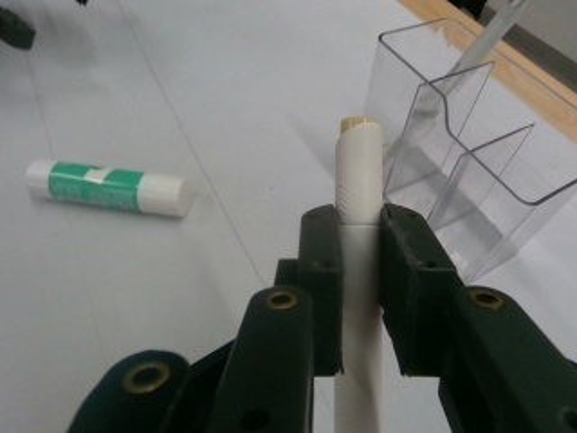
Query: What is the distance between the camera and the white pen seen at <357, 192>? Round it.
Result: About 9 cm
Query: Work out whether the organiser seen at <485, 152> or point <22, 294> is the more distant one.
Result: Point <22, 294>
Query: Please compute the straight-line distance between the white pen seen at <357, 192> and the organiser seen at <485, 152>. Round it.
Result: About 14 cm
